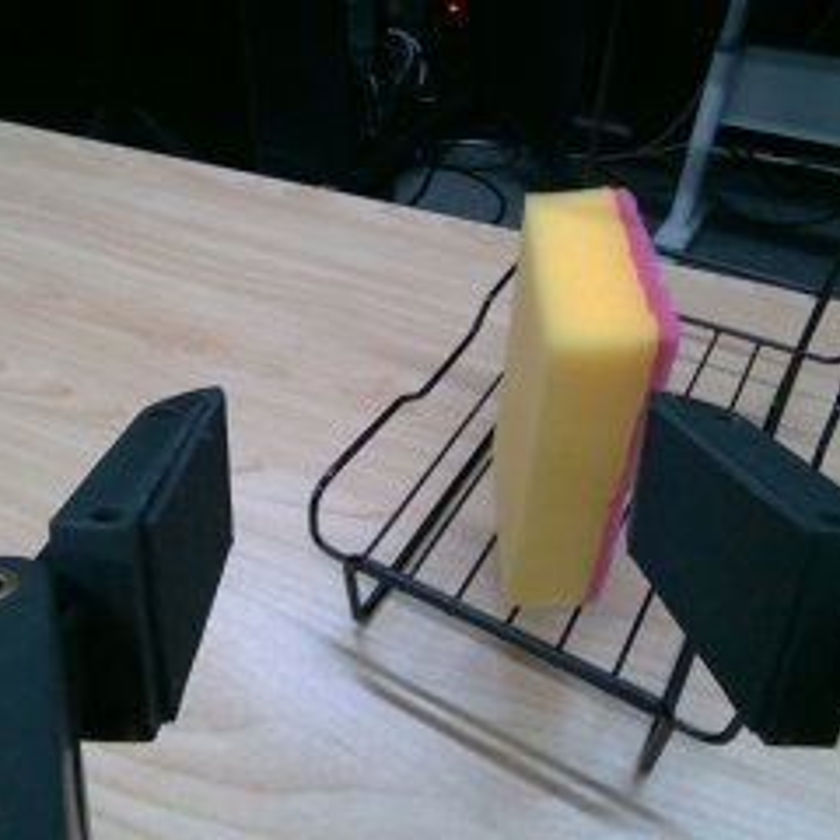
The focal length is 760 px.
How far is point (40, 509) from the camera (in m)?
0.332
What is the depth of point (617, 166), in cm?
184.6
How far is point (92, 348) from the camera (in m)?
0.412
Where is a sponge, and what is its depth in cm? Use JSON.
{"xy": [596, 330], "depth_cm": 17.2}
